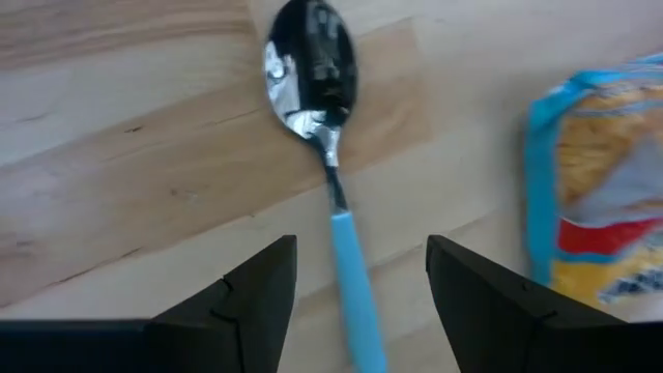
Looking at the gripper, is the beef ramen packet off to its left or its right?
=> right
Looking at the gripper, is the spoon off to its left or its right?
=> left
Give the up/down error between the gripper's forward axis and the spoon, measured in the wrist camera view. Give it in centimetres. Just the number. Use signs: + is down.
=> -5.6
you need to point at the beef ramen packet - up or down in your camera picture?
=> up
